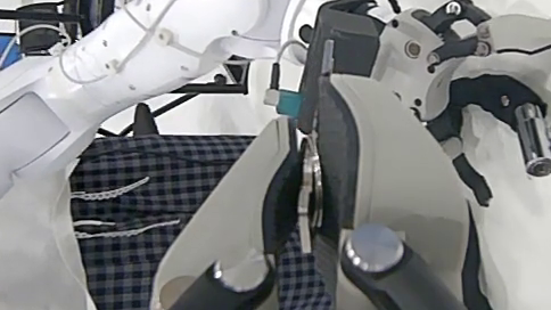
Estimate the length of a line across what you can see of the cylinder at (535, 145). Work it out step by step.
Actual span ≈ 5.1 cm
Edge pixels: (525, 103), (544, 177)
Span in pixels = √((544 - 525)² + (177 - 103)²) = 76 px
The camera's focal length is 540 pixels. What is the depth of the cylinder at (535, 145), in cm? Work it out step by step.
Distance from the camera = focal length · actual span / span in pixels = 540 · 5.1 / 76 = 36.2 cm
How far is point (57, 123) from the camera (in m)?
0.497
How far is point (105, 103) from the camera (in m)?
0.487
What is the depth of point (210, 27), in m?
0.440
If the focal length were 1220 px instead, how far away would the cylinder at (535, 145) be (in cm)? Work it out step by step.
Distance from the camera = focal length · actual span / span in pixels = 1220 · 5.1 / 76 = 81.9 cm
